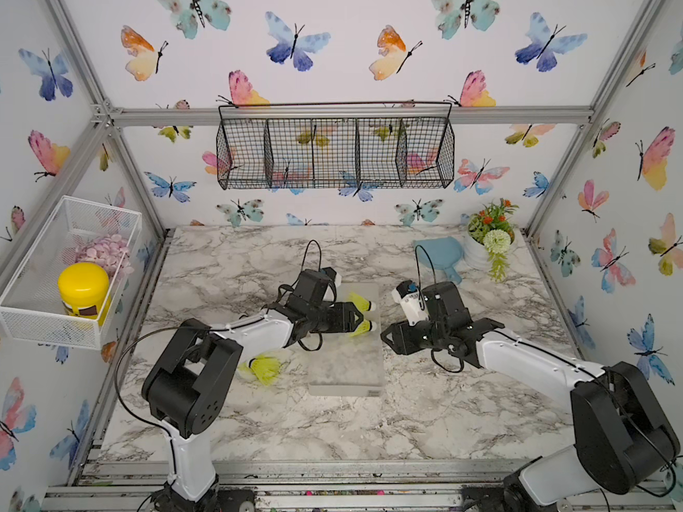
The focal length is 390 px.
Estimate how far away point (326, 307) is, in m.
0.842
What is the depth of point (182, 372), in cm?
52.7
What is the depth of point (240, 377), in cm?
93.2
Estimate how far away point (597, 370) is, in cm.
48.6
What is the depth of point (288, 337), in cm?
69.6
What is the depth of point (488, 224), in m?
1.045
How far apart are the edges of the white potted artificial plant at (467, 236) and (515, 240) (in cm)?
12.0
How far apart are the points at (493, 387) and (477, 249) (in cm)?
36.4
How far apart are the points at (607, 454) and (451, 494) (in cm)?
41.7
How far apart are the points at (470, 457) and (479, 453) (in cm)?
2.2
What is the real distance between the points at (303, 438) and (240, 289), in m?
0.442
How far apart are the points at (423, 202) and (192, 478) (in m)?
0.942
